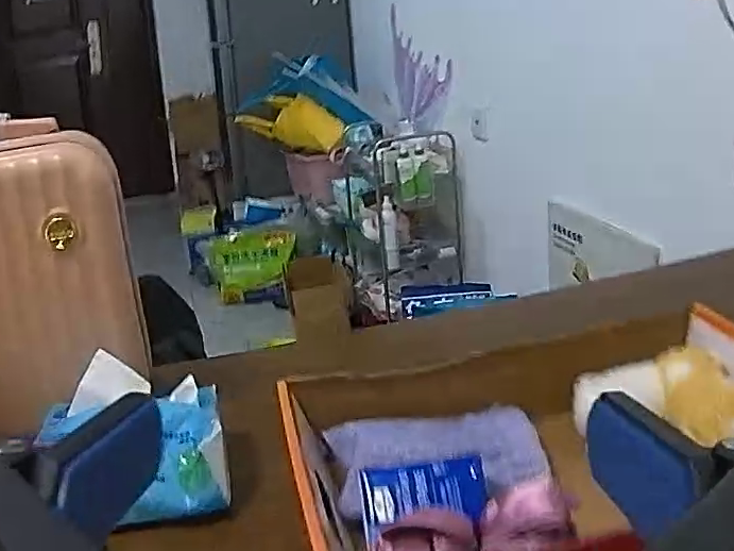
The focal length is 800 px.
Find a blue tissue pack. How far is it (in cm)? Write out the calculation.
Position in the image: (395, 490)
Edges: (361, 507), (486, 490)
Span in the image = sqrt((486 - 361)**2 + (507 - 490)**2) = 126 px
Real span ~ 7.5 cm
Depth = focal length * real span / span in the image = 800 * 7.5 / 126 = 47.6 cm
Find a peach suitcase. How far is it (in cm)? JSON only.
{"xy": [6, 240], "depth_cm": 54.0}
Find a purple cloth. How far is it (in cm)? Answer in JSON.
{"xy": [496, 432], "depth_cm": 52.3}
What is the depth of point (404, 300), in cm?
227.5
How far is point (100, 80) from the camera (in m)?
4.613
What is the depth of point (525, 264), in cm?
201.3
